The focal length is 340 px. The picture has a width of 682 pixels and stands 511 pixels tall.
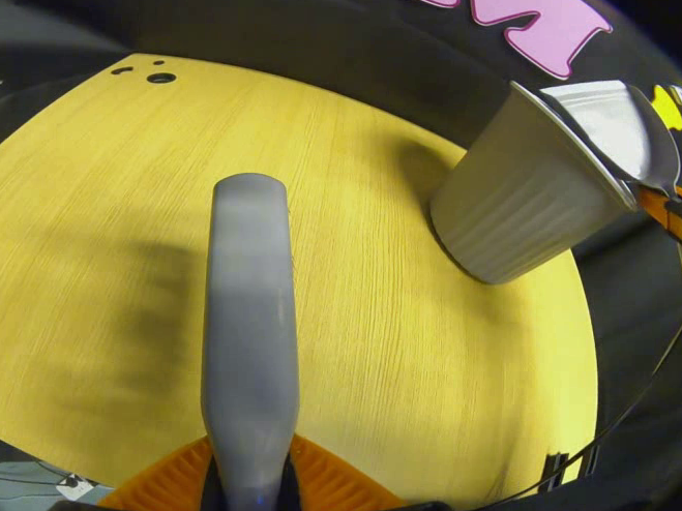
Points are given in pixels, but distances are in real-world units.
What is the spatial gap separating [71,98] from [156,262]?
0.412 m

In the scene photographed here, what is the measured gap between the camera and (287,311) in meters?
0.119

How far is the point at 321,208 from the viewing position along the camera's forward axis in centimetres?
38.2

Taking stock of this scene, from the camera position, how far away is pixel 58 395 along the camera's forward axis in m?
0.163

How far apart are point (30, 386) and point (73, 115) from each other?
0.433m

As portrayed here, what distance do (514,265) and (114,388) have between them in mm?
451

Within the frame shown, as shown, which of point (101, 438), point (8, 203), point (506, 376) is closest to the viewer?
point (101, 438)

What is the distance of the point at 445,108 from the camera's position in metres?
0.572

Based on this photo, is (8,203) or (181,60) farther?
(181,60)

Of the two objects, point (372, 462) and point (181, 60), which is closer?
point (372, 462)

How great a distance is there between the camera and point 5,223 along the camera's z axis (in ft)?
0.692

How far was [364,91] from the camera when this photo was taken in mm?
574

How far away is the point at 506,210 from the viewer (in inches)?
13.42

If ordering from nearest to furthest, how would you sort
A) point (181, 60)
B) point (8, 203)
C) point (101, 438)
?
point (101, 438)
point (8, 203)
point (181, 60)

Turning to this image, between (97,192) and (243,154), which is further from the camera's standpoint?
(243,154)

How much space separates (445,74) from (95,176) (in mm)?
578

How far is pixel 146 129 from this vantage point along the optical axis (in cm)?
35.7

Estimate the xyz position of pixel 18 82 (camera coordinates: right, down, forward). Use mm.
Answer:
(-632, -475, 353)

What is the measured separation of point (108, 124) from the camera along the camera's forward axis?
1.117 ft

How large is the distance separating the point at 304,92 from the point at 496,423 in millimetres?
661

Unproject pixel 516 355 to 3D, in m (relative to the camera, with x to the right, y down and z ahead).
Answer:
(0.253, 0.142, 0.395)

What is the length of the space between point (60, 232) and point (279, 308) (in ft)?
0.917

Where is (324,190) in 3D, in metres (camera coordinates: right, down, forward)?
(-0.018, -0.090, 0.401)
